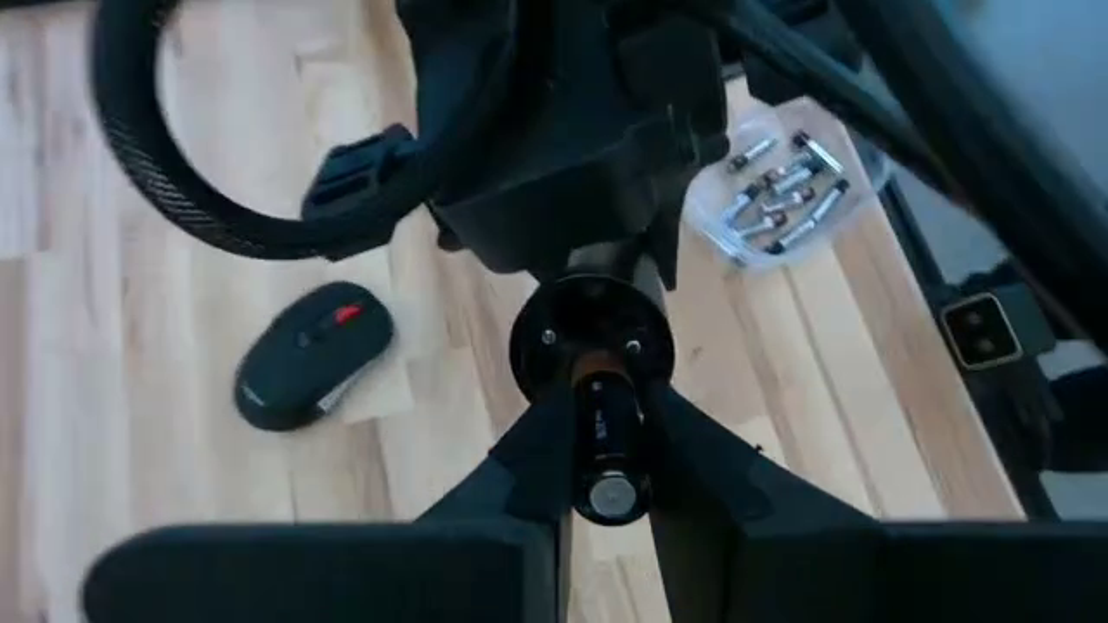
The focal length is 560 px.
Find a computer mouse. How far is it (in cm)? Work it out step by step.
Location: (314, 353)
Edges: (249, 423), (369, 292)
Span in the image = sqrt((369 - 249)^2 + (423 - 292)^2) = 178 px
Physical span: about 10.9 cm
Distance from the camera = focal length * physical span / span in the image = 560 * 10.9 / 178 = 34.3 cm
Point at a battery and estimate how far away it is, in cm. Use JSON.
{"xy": [608, 454], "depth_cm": 8.7}
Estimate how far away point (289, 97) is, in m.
0.447
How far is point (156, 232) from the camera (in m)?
0.401
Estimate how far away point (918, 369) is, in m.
0.408
